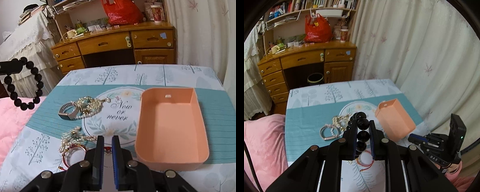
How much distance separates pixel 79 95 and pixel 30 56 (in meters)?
1.21

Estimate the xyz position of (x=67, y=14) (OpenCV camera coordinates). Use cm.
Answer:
(-62.0, -106.6, 125.8)

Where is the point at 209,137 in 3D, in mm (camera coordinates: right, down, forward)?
(199, 83, 203)

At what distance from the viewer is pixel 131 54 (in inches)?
45.80

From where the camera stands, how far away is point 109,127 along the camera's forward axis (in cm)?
28.5

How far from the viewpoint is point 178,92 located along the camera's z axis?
27.5 cm

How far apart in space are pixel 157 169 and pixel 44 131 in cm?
31.7

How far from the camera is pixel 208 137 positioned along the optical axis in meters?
0.20

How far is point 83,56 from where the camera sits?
113.5 cm

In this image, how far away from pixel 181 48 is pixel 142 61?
0.38 metres

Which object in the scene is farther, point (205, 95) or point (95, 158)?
point (205, 95)

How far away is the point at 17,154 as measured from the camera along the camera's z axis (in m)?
0.25

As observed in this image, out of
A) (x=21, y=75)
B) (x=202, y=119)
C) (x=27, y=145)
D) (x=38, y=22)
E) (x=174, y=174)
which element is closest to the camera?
(x=174, y=174)

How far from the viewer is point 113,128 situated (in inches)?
11.00

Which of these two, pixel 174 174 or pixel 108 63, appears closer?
pixel 174 174

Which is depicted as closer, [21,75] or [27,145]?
[27,145]

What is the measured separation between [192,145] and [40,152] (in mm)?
361

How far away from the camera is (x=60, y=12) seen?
3.362 feet

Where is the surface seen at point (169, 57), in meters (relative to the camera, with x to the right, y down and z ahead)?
(0.425, -0.324, 0.934)

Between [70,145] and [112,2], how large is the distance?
1267mm

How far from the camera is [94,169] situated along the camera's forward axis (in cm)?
6.9

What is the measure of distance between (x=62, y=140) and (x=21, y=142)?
0.17m

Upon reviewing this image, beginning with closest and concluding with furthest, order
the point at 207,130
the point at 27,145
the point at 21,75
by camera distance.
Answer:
the point at 207,130, the point at 27,145, the point at 21,75
